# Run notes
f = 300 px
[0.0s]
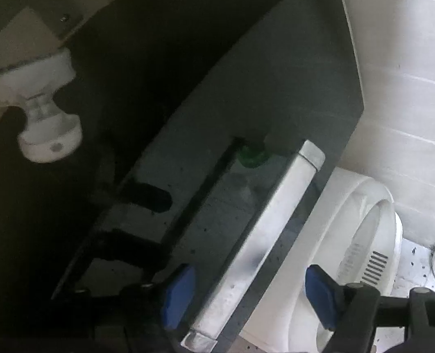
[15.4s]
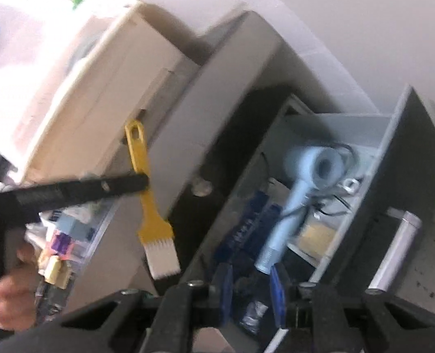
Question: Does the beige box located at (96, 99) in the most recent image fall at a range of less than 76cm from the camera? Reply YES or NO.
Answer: YES.

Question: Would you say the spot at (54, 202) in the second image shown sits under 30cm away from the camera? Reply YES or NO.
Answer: YES.

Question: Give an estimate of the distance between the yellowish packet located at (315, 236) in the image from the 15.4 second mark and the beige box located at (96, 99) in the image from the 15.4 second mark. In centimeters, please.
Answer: 45.9cm.

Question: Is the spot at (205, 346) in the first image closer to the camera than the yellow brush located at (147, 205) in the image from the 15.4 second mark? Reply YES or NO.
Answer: YES.

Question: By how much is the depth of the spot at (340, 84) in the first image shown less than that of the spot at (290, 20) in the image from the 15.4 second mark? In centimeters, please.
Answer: 13.8cm.

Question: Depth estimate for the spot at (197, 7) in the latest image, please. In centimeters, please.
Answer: 48.2cm.

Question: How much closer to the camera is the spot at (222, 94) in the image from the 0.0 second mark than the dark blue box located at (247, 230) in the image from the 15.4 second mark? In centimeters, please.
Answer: 39.9cm.

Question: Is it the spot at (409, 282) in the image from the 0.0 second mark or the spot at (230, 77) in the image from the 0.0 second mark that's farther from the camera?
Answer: The spot at (409, 282) in the image from the 0.0 second mark.

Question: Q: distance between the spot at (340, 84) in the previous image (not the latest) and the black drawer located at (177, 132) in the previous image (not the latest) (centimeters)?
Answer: 18.0cm.

